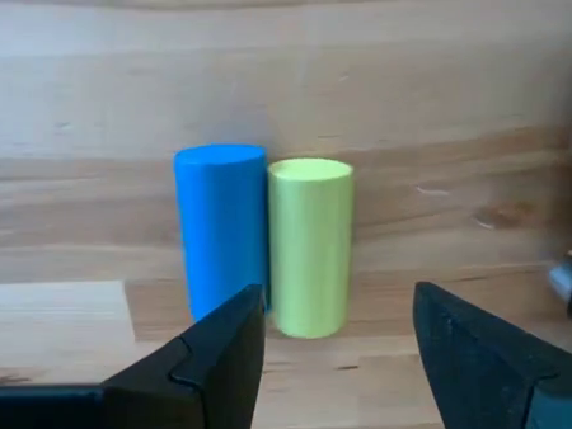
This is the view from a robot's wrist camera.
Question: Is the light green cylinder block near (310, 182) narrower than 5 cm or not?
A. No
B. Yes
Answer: B

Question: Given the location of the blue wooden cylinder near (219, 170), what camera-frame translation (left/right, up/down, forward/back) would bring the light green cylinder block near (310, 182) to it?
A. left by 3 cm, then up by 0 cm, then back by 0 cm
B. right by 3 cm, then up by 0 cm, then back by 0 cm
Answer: A

